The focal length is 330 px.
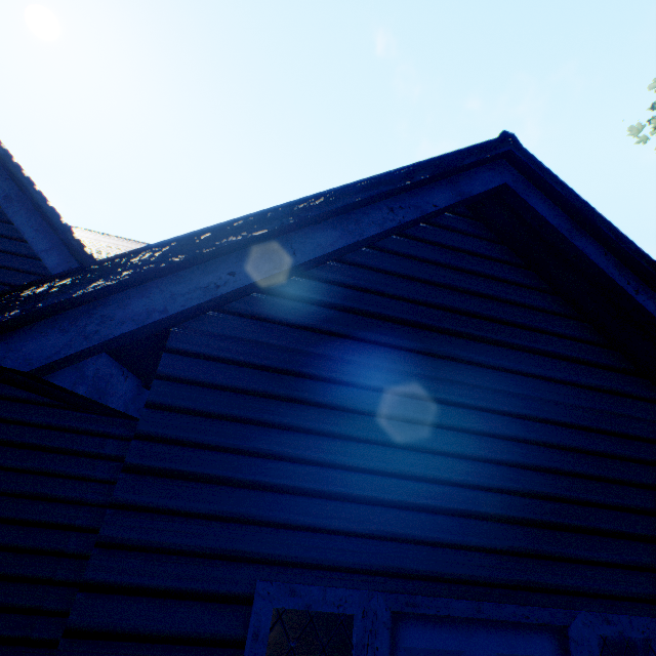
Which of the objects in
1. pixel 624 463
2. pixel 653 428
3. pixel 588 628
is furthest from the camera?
pixel 653 428

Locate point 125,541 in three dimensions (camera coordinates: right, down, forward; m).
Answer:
(-0.99, 1.04, 1.60)

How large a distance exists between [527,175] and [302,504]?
280 cm

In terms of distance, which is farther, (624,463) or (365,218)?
(624,463)

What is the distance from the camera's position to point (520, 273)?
9.39 feet

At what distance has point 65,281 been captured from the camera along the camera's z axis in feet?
4.61

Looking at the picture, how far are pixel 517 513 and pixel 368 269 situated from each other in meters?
1.90

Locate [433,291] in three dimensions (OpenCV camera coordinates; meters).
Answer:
(0.83, -0.29, 2.58)

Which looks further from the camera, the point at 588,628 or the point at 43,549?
the point at 43,549

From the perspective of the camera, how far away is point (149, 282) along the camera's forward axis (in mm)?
1575

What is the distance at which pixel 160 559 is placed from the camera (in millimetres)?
1604

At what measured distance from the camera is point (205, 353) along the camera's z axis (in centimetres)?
202

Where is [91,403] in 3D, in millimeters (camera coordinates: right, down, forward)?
(-1569, 500, 2178)

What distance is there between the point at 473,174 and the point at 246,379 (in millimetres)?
2164

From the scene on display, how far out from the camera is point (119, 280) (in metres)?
1.46

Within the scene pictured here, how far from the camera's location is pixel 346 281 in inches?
96.2

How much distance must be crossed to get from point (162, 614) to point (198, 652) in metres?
0.24

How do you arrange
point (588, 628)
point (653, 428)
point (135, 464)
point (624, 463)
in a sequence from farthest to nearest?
point (653, 428) > point (624, 463) > point (588, 628) > point (135, 464)

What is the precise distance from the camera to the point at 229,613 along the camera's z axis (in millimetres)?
1584

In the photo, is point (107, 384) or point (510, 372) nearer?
point (107, 384)

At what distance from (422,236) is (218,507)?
245cm

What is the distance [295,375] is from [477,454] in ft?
4.26

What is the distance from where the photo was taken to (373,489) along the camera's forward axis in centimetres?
194
